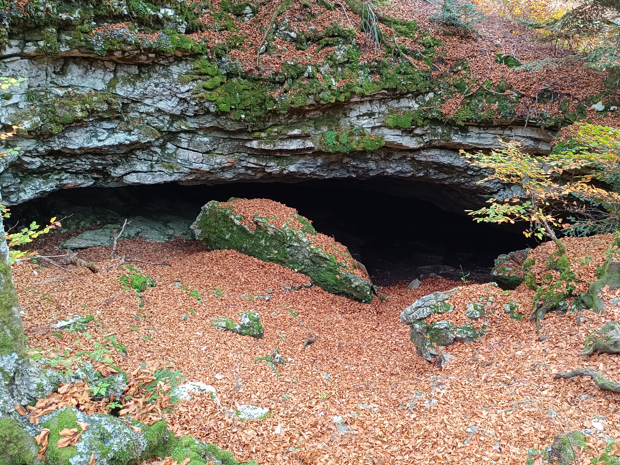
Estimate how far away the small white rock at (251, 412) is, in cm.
478.9
